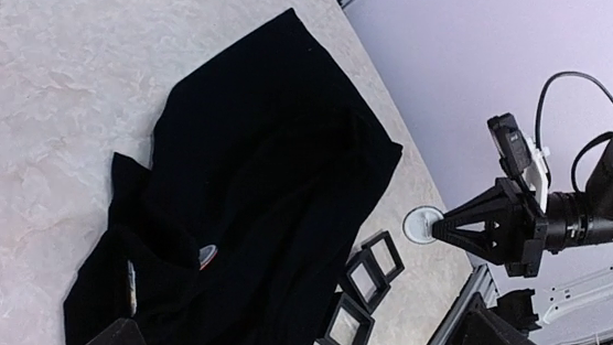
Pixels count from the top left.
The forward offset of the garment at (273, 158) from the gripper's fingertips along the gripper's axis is 369 millimeters.
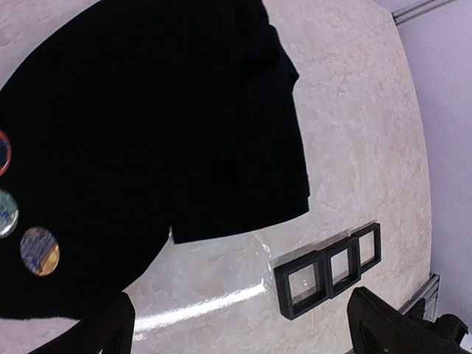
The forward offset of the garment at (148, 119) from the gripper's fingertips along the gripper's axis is 156 millimeters.
